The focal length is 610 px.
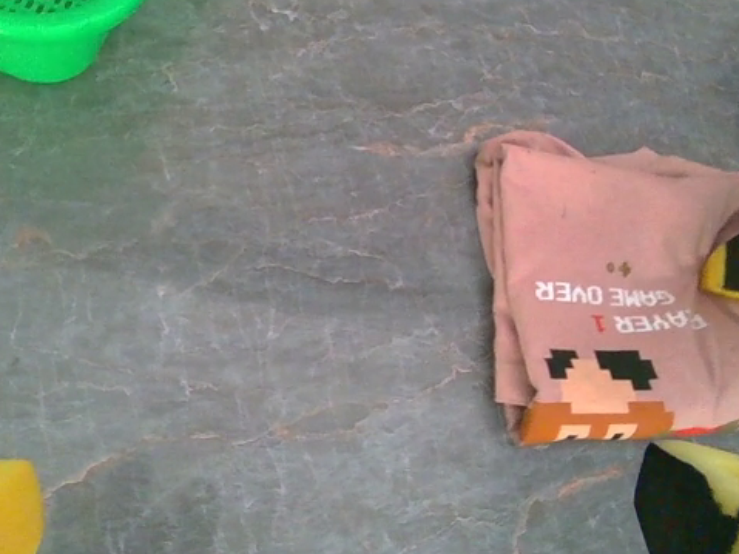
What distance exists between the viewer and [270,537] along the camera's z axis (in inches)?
13.03

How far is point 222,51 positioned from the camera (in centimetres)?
41.1

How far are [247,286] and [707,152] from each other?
44.7 centimetres

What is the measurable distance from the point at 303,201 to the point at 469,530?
228 mm

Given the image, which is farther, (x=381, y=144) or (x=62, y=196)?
(x=381, y=144)

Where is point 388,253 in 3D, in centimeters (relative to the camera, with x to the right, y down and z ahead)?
(1.2, -1.6, 41.0)

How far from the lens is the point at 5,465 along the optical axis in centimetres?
8.4

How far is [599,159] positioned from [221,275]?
324mm

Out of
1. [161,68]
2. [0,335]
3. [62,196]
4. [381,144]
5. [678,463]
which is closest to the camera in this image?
[678,463]

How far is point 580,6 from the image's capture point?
1.860 feet

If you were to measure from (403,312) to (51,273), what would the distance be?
0.703 ft

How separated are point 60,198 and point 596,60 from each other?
463 mm

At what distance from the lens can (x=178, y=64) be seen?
395 millimetres

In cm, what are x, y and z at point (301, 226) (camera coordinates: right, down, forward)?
(-4.5, -3.3, 39.3)

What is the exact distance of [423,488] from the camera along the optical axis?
1.218 ft

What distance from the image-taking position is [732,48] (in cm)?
63.3

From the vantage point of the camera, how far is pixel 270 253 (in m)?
0.379

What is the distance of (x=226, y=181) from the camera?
1.255 ft

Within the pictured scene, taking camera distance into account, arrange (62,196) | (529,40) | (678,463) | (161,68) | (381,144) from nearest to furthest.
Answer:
(678,463) → (62,196) → (161,68) → (381,144) → (529,40)

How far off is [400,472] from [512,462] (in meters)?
0.079

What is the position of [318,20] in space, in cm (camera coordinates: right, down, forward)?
(-3.9, -19.4, 45.0)

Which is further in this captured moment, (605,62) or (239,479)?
(605,62)

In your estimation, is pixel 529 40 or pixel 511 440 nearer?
pixel 511 440
